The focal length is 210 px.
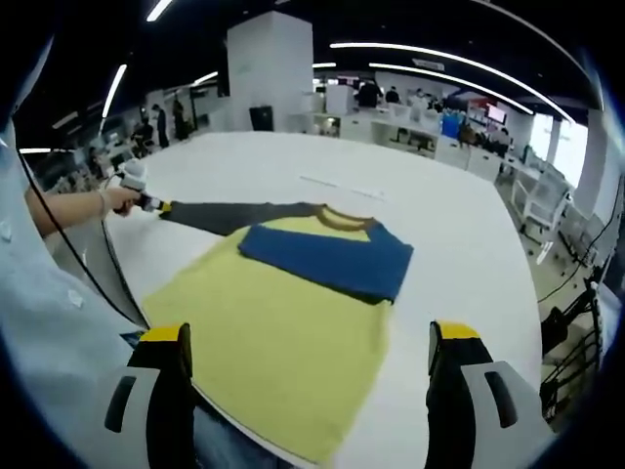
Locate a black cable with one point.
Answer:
(78, 259)

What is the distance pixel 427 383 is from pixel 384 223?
34.4 cm

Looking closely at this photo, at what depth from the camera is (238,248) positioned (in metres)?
0.38

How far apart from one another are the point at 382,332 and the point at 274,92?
3162mm

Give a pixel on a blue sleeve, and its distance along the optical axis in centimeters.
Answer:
(328,256), 36.4 centimeters

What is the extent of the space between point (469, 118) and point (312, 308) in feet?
20.42

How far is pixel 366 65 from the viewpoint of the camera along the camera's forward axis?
458.3 centimetres

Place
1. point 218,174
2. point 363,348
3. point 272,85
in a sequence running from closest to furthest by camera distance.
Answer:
point 363,348 < point 218,174 < point 272,85

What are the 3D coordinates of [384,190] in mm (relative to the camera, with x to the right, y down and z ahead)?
(224, -135, 580)

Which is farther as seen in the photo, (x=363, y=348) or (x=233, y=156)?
(x=233, y=156)

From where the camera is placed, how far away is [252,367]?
212 millimetres

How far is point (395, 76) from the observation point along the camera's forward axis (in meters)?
4.57

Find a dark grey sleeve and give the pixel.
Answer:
(234,214)

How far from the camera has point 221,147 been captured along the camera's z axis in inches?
43.48

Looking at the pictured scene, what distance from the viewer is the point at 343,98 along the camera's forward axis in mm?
2084

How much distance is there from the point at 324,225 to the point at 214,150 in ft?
3.18

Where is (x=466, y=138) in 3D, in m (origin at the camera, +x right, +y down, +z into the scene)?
(1.684, -1.040, 1.562)

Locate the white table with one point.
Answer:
(468, 244)

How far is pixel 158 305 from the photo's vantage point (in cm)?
27.3

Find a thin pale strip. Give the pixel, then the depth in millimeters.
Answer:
(342,186), 599 millimeters

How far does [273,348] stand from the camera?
0.23 m
